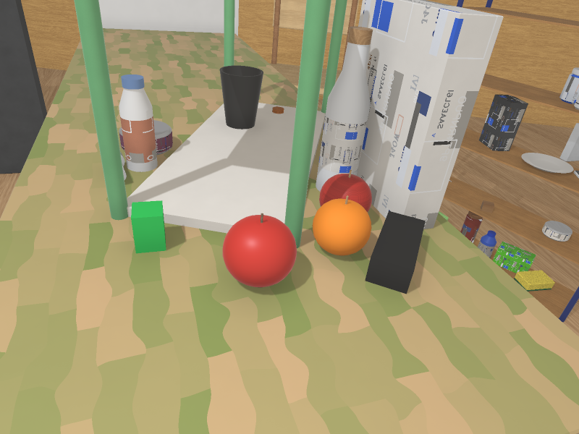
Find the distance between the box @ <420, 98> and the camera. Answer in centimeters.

~48.3 cm

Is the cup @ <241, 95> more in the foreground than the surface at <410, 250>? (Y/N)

N

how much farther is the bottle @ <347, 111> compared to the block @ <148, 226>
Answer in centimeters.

~9.8 cm

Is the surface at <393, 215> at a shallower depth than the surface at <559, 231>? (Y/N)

Y

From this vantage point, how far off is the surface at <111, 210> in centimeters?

~51.6 cm

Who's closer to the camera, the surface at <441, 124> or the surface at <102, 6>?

The surface at <441, 124>

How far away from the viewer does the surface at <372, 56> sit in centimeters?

~57.0 cm

